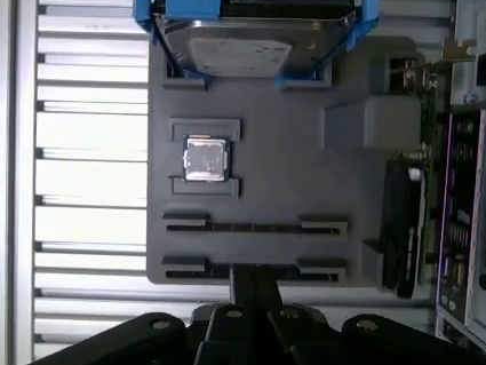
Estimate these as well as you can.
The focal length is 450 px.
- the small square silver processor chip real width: 3.5 cm
